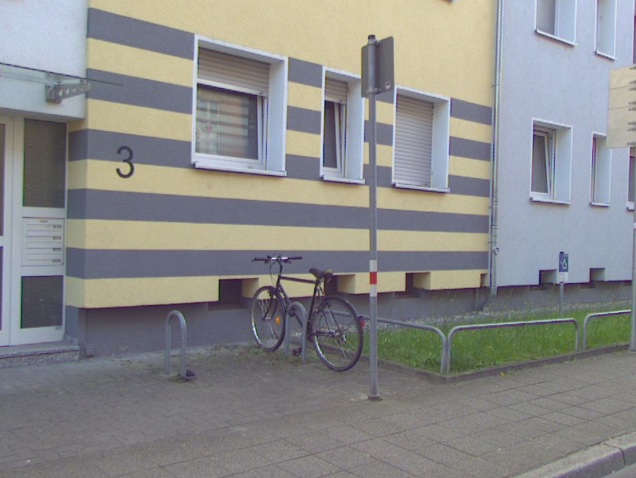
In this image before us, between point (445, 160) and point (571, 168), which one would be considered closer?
point (445, 160)

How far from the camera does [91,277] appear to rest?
21.4 ft

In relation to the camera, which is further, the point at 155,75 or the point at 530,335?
the point at 530,335

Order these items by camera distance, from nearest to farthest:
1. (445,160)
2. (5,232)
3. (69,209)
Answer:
(5,232) < (69,209) < (445,160)

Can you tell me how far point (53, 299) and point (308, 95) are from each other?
375 cm

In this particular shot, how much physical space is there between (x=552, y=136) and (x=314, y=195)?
21.0 feet

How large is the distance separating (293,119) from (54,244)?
3.09 metres

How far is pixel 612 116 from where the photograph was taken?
898cm

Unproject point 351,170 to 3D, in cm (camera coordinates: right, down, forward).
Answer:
(43, -88, 916)

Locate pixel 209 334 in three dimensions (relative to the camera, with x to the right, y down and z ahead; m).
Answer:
(-1.23, 1.03, 7.65)

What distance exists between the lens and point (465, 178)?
10.5 metres

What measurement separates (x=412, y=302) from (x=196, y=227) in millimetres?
3934

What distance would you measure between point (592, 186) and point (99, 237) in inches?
382

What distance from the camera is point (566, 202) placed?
12412mm

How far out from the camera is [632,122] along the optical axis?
8.79m

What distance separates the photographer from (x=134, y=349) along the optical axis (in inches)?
276

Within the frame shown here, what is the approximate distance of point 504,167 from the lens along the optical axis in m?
11.2

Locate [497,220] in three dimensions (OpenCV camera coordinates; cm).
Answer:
(281, -27, 1081)

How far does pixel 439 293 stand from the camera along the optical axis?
10427 millimetres

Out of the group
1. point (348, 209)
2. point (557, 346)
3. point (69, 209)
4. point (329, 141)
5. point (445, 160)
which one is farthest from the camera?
point (445, 160)

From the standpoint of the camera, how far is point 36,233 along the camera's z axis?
21.6 ft

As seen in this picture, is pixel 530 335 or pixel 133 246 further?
pixel 530 335

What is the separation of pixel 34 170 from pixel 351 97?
431 cm
